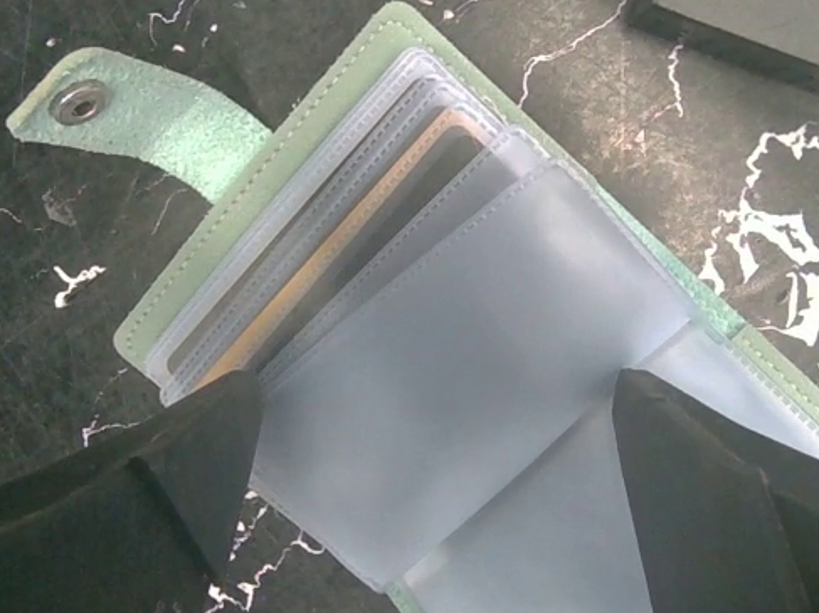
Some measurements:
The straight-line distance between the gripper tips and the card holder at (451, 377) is 0.010m.
